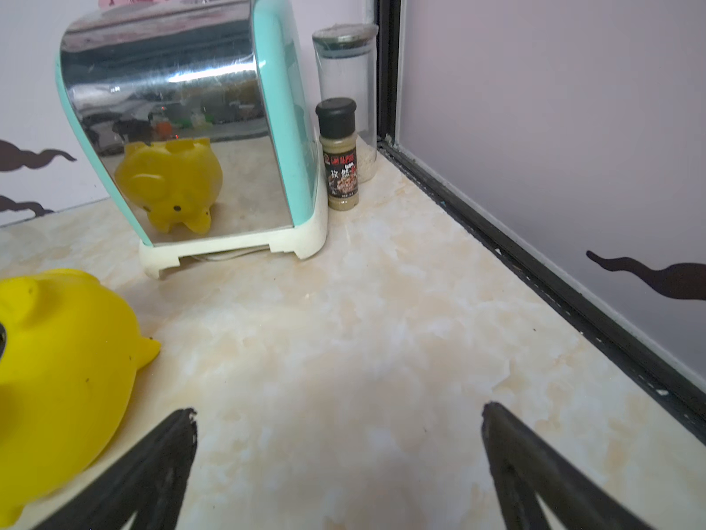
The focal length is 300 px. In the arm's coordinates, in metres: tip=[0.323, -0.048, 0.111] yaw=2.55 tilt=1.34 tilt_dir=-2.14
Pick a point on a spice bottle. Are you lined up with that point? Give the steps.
Spice bottle: at (338, 157)
Going straight down, the gripper lands at: (360, 512)
Offset right in the image ≈ -0.004 m
Offset up in the image ≈ 0.265 m
Image right, in the arm's axes = (cos(yaw), sin(yaw)) = (cos(2.55), sin(2.55)) = (-0.830, 0.558)
Image up, in the arm's axes = (-sin(yaw), cos(yaw)) = (-0.558, -0.830)
Move = offset right × image right + offset up × image up = -0.004 × (-0.830, 0.558) + 0.265 × (-0.558, -0.830) = (-0.145, -0.222) m
Goal = tip + move = (0.323, -0.048) + (-0.145, -0.222) = (0.178, -0.270) m
Length of the move = √((-0.145)² + (-0.222)²) = 0.265 m
Lined up (within 0.02 m)? 0.265 ≥ 0.02, so no
